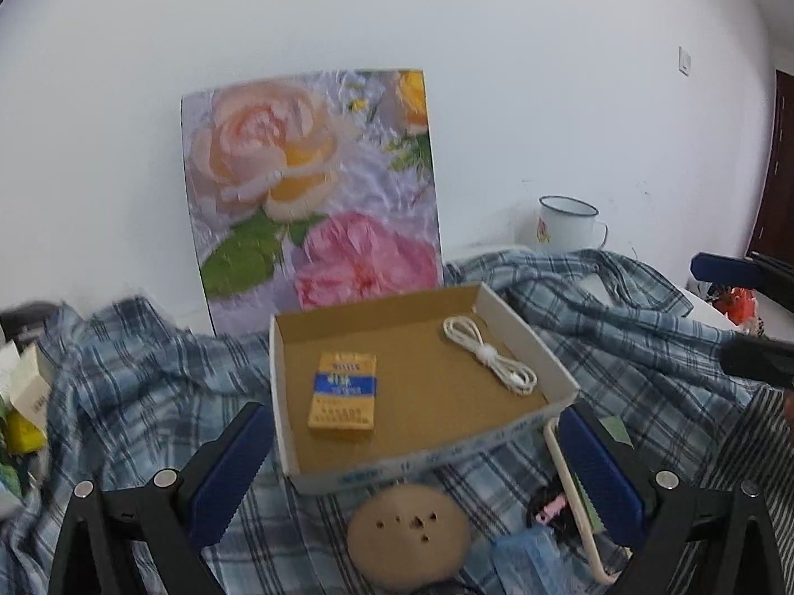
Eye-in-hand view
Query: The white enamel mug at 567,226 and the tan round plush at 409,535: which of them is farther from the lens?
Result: Farther: the white enamel mug
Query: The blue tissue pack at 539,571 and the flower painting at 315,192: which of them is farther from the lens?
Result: Farther: the flower painting
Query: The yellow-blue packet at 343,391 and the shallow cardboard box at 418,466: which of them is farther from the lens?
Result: Farther: the yellow-blue packet
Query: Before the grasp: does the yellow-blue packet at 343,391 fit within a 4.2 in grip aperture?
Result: yes
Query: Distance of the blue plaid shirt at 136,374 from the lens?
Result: Looks like 10.1 in.
